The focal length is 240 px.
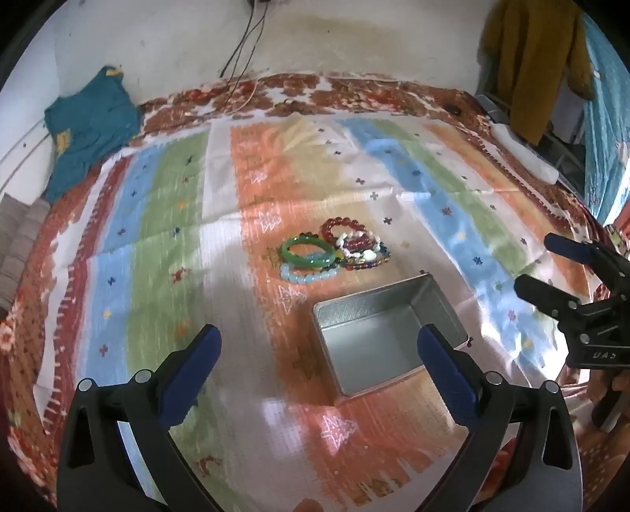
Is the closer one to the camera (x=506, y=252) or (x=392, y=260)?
(x=392, y=260)

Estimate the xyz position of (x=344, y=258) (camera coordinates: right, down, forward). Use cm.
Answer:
(3.5, -0.2, 33.4)

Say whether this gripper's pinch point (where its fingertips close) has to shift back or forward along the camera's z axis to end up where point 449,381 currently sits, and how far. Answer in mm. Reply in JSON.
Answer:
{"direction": "back", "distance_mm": 57}

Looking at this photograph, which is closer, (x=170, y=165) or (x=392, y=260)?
(x=392, y=260)

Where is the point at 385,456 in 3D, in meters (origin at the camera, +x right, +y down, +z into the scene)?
(0.062, 0.185, 0.166)

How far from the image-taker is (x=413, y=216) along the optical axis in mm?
394

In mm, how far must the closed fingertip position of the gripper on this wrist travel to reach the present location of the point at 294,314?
156

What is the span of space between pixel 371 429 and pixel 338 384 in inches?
3.28

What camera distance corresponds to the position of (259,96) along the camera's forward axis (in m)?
0.698

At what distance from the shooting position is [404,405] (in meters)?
0.212

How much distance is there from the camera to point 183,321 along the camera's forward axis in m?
0.252

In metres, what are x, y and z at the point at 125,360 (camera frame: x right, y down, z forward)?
(-0.238, 0.124, 0.205)

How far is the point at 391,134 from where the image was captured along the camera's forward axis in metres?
0.622

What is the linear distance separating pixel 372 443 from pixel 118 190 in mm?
649

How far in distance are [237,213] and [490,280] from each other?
43.0 centimetres

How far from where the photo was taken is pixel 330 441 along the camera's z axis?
0.601 feet

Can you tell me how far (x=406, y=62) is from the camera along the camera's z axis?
807 mm

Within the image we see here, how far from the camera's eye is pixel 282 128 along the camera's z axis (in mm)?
569

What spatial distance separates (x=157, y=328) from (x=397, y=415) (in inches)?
11.51

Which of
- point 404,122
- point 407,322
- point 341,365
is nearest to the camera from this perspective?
point 341,365

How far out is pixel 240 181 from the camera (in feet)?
1.387

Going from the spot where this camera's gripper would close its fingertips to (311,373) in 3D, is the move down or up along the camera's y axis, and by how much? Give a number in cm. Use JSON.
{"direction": "down", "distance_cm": 8.5}

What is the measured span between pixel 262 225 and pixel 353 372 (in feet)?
0.803

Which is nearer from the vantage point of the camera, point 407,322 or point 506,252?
point 407,322

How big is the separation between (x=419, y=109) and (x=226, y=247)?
942 millimetres

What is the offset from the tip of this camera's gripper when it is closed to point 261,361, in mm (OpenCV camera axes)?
(-60, 72, 103)

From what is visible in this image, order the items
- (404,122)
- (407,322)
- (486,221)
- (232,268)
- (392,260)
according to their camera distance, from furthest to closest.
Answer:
(404,122), (486,221), (392,260), (232,268), (407,322)
